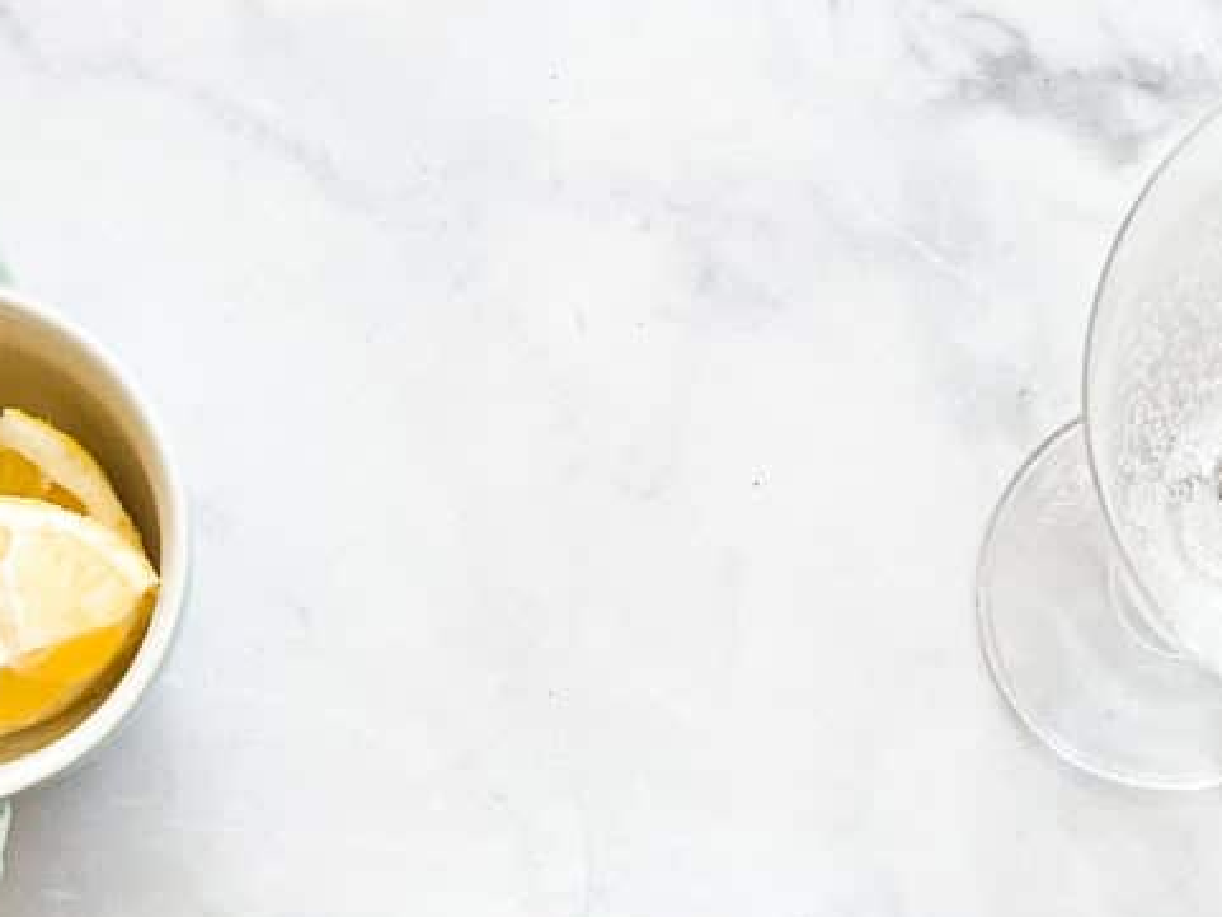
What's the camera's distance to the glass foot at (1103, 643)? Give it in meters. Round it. 0.74 meters
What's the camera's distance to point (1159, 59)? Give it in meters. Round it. 0.74 meters
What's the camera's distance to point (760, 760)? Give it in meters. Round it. 0.74 meters
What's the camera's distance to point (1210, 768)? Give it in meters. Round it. 0.74 meters
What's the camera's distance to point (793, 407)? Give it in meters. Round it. 0.74 meters
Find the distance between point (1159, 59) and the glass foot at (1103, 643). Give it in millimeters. 112 millimeters
